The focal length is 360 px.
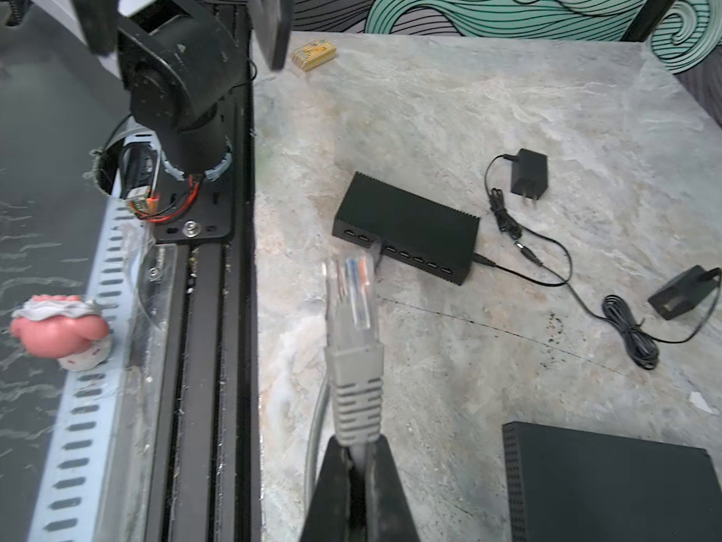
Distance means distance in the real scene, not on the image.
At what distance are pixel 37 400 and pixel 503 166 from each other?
19.85 inches

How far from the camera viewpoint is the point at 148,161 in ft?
1.23

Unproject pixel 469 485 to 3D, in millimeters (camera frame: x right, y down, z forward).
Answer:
(83, 153, 284)

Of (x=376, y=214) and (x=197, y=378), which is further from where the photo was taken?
(x=376, y=214)

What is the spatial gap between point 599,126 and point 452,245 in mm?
349

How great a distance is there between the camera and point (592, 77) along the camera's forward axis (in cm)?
57.0

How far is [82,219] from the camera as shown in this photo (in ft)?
1.10

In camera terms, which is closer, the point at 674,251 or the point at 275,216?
the point at 275,216

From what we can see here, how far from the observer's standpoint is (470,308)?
0.35m

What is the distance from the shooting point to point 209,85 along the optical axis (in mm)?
279

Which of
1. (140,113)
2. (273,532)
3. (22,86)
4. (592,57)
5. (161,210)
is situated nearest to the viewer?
(273,532)

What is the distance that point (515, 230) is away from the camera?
1.250ft

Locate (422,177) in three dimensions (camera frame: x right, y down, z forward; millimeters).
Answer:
(74, -105, 423)

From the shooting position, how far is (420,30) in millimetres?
611

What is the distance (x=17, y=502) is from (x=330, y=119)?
1.405 ft

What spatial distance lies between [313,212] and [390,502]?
328 millimetres

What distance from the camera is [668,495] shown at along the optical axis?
0.906 feet

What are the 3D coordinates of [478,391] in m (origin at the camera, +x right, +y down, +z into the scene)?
(0.101, 0.096, 0.317)

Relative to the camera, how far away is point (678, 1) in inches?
24.06

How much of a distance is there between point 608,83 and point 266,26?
68.1 centimetres

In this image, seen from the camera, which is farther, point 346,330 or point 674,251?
point 674,251

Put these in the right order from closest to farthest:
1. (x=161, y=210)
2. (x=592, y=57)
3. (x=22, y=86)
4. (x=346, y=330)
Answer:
(x=346, y=330)
(x=161, y=210)
(x=22, y=86)
(x=592, y=57)

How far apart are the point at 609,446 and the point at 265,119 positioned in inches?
18.01
